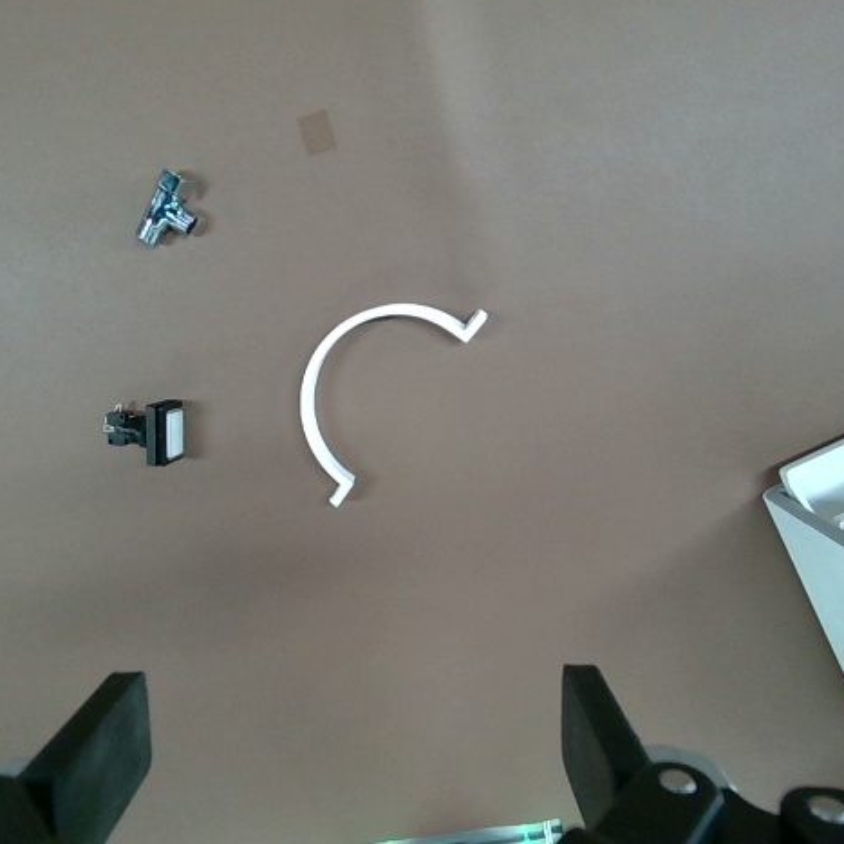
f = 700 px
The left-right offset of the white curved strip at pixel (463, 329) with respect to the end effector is 5.7 centimeters to the right.
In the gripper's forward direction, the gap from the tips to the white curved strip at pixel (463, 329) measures 40.1 centimeters.
